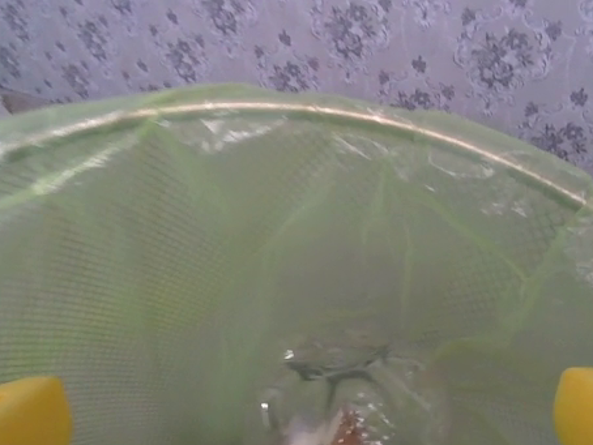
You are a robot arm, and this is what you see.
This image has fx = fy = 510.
Which is further off, point (203,386) or point (16,17)?
=> The more distant is point (16,17).
Which is further off, point (396,260) or point (156,12)?
=> The more distant is point (156,12).
Which is further off, point (272,149) or point (18,376)?
=> The more distant is point (18,376).
Please tell me the depth of point (430,68) as seen from the camera.
=> The depth is 0.386 m.
